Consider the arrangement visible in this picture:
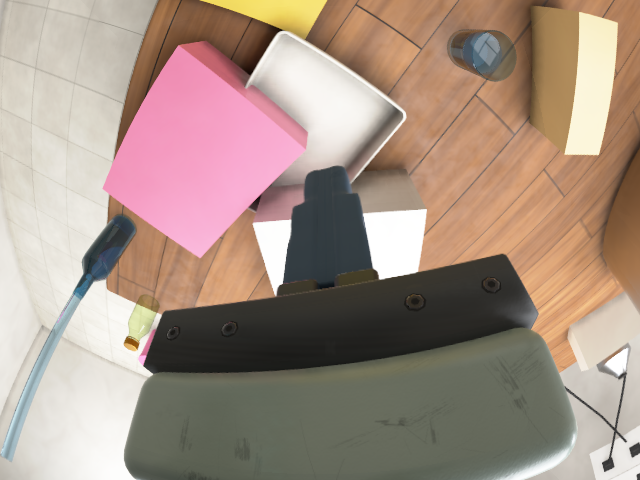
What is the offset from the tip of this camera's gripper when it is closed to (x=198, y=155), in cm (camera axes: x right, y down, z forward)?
(-17.6, -9.4, 23.2)

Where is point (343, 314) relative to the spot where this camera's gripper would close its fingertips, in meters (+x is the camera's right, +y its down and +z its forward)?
(-0.001, 0.041, -0.089)

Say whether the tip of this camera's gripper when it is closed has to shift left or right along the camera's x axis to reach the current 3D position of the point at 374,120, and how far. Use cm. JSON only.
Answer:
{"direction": "right", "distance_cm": 7.7}

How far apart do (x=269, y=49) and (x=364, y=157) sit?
0.213 metres

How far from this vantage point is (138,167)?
39.0cm

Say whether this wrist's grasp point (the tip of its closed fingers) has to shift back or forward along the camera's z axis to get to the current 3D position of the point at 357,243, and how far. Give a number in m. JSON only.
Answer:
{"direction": "back", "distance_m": 0.058}

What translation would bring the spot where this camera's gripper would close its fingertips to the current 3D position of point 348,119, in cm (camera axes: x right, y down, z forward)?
(3.7, -15.7, 27.3)

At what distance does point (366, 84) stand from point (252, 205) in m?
0.265

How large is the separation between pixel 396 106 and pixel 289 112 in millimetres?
158

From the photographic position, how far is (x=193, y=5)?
0.321 metres

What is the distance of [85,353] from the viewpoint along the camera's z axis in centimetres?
278.2

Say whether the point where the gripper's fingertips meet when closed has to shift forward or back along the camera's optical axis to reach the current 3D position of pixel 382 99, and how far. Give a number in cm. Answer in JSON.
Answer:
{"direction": "forward", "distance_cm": 25.1}

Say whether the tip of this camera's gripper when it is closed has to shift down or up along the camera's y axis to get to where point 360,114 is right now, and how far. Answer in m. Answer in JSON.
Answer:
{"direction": "up", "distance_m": 0.164}

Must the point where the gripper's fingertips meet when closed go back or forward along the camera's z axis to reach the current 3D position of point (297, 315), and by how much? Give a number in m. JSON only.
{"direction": "back", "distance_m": 0.086}

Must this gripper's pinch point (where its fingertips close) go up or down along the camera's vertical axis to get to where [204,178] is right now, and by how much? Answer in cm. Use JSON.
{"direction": "up", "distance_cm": 6.5}

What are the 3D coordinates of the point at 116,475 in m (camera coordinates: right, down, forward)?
(-2.271, 2.628, 2.024)

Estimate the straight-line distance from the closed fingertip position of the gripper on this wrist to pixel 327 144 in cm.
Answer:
32.5

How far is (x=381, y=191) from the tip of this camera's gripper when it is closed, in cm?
31.8

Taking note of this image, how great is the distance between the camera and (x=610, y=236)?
54.4 centimetres

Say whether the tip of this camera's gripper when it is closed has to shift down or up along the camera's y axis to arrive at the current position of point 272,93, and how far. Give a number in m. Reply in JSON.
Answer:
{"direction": "up", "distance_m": 0.190}
